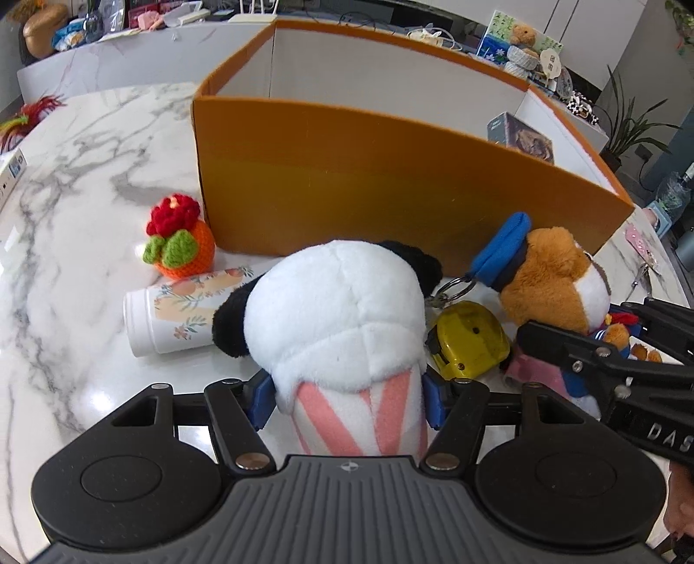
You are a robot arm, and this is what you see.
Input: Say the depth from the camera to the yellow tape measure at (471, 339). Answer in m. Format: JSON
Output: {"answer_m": 0.183}
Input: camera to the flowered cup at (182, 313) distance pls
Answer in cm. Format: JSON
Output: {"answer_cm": 14.1}
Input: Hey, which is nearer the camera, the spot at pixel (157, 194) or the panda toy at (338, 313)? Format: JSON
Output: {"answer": "panda toy at (338, 313)"}
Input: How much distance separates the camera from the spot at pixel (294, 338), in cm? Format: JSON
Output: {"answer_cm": 10.4}
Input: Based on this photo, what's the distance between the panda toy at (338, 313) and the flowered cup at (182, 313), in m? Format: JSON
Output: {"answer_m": 0.088}
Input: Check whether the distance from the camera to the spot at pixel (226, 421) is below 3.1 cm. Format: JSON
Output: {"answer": false}
